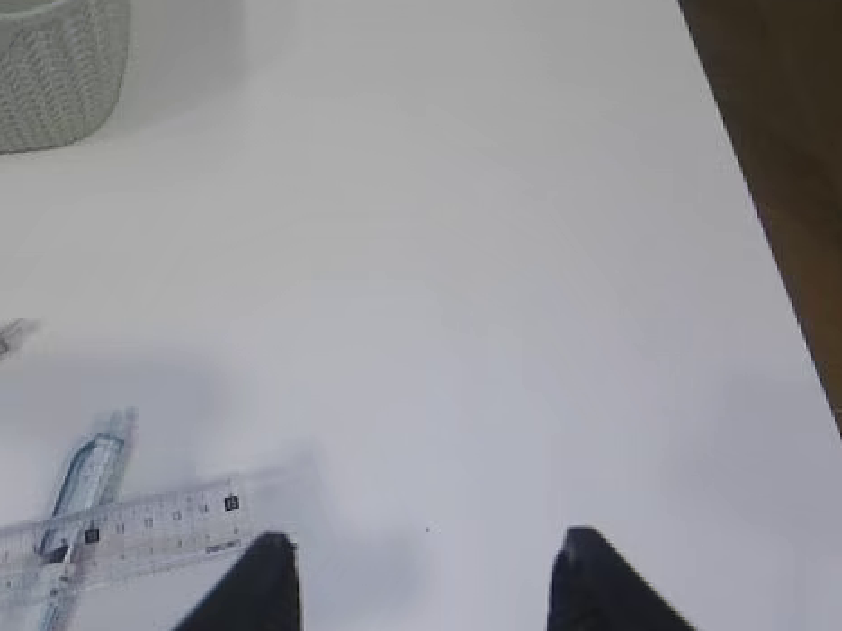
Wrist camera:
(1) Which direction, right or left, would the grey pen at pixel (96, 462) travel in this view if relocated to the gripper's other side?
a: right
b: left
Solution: a
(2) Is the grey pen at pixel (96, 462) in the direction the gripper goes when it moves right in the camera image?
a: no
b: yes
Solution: a
